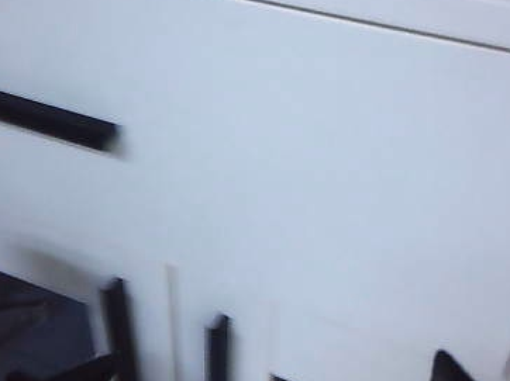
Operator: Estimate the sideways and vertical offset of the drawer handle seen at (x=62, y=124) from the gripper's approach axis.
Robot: left 10.5 cm, down 10.5 cm
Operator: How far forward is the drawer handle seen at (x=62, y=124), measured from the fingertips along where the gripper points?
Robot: 22.7 cm
